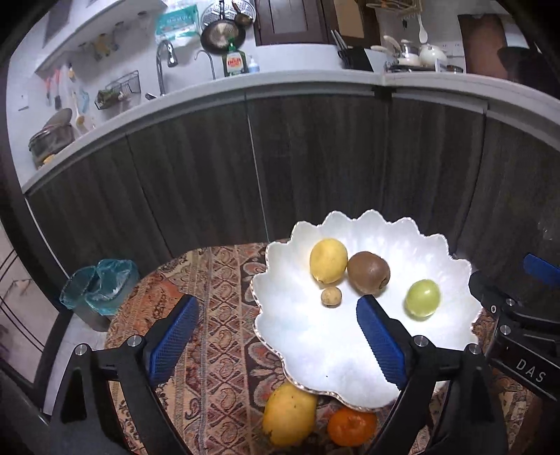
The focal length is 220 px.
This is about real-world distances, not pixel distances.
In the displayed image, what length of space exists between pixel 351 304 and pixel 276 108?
536 millimetres

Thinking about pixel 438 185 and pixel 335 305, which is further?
pixel 438 185

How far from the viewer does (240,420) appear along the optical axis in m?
0.160

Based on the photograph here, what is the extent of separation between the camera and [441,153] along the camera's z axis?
0.368 metres

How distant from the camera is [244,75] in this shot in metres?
0.450

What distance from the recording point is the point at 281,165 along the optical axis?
636 mm

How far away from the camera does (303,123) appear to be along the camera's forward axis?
22.21 inches

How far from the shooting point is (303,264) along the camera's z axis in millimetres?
305

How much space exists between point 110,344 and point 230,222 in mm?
561

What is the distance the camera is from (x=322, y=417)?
0.158m

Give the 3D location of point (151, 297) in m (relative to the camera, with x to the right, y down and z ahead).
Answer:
(-0.212, 0.100, 0.309)

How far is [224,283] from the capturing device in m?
0.326

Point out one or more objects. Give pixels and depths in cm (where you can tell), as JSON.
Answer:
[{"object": "white scalloped bowl", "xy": [315, 347], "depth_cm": 22.0}, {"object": "small brown fruit", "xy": [331, 296], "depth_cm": 25.6}, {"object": "lemon", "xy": [328, 261], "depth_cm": 27.3}, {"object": "blue liner", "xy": [102, 291], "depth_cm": 67.4}, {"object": "orange", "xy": [352, 425]}, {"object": "green apple", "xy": [422, 298], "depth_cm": 21.1}]

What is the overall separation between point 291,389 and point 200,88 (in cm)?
65.9

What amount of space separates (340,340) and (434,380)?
197 millimetres

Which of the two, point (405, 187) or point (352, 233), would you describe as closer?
point (352, 233)

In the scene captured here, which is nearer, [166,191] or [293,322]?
[293,322]

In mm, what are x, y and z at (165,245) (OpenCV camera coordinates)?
(-439, 29, 761)
